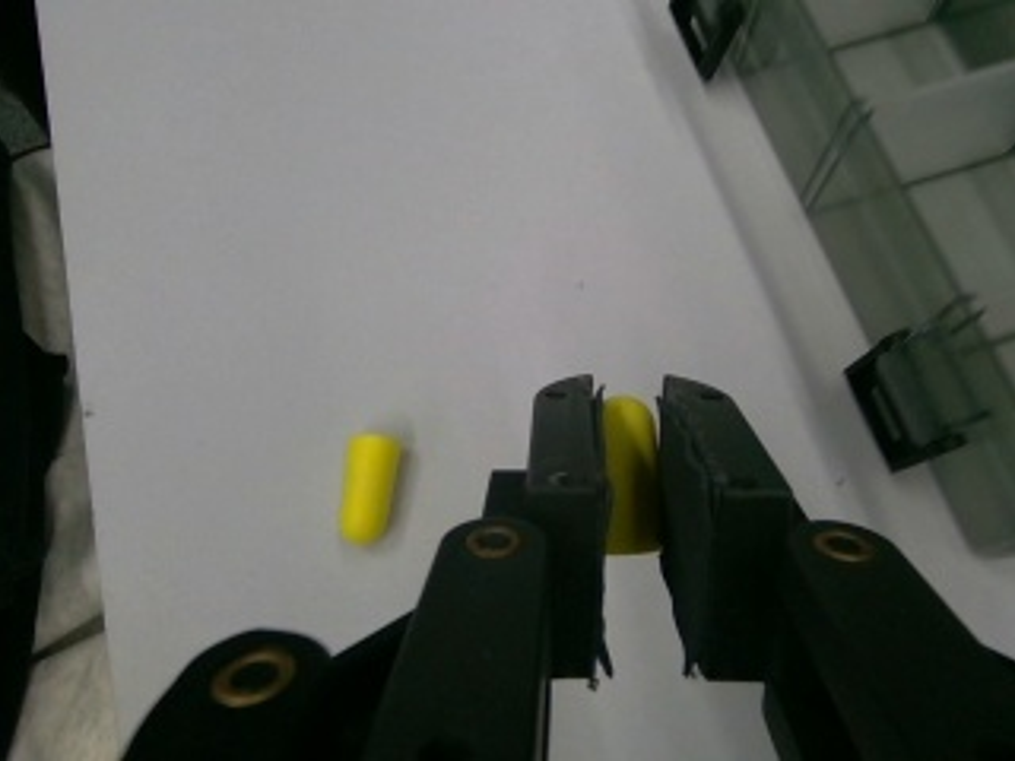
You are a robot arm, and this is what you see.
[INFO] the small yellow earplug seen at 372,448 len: 1.0 in.
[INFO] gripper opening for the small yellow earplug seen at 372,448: 0.4 in.
